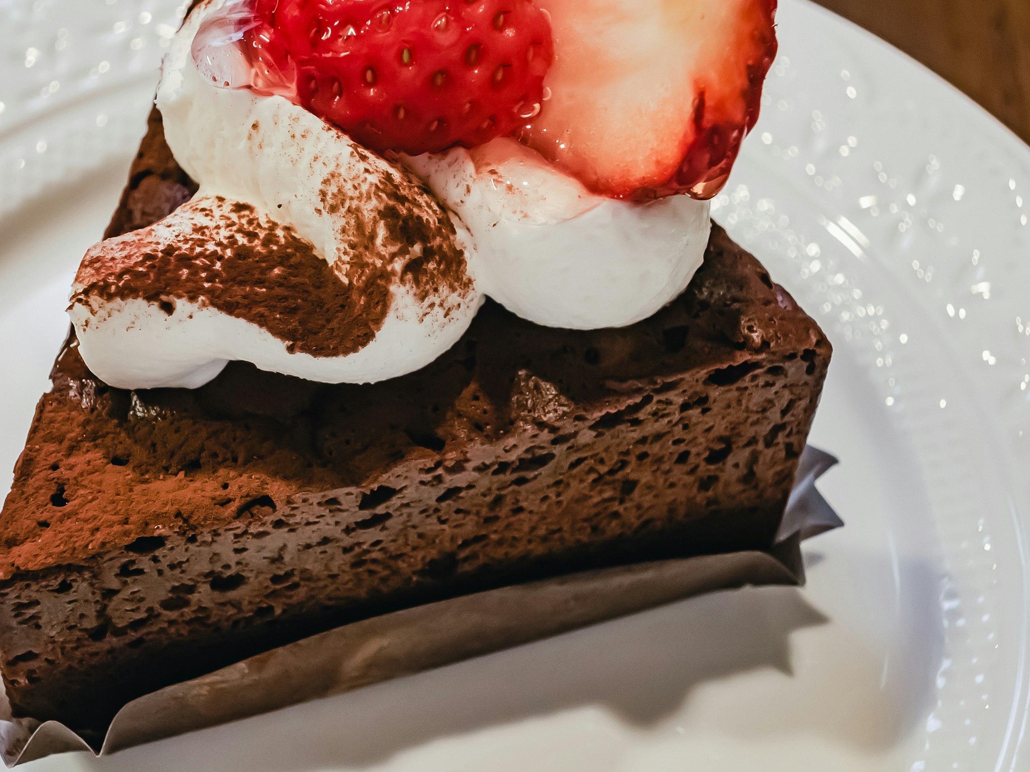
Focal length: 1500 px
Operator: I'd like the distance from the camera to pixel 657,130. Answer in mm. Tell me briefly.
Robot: The camera sees pixel 657,130 at a depth of 140 mm.
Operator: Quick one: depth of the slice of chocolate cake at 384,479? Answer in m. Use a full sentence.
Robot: The slice of chocolate cake at 384,479 lies at roughly 0.149 m from the camera.
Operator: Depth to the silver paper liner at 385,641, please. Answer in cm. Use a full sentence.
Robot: Seen from the camera, the silver paper liner at 385,641 lies at a depth of 16.1 cm.
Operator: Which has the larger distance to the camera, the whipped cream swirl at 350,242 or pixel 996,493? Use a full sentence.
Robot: Of the whipped cream swirl at 350,242 and pixel 996,493, the more remote from the camera is pixel 996,493.
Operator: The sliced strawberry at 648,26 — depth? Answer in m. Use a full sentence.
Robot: Measured from the camera, the sliced strawberry at 648,26 is 0.140 m away.
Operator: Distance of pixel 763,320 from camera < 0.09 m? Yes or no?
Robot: no
